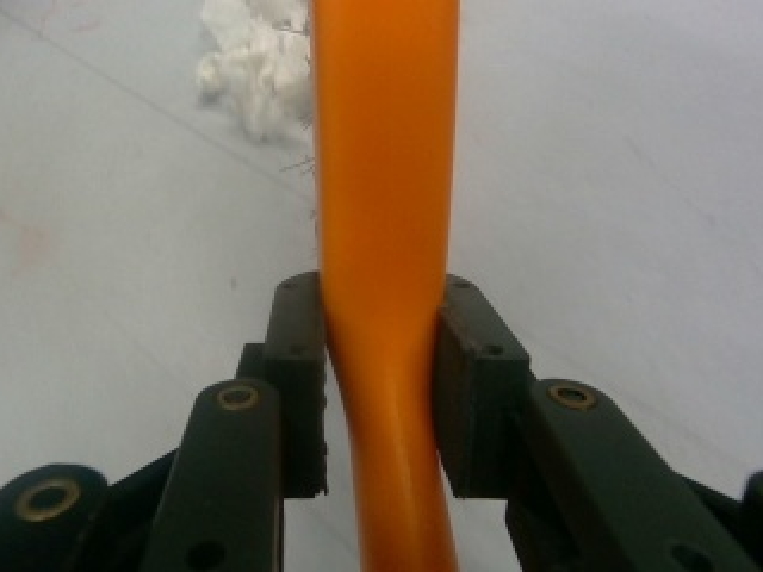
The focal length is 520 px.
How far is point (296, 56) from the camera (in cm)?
25.1
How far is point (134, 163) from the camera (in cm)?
25.3
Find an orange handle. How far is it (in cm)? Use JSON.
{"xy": [385, 41], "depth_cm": 8.0}
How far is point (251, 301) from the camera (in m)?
0.209
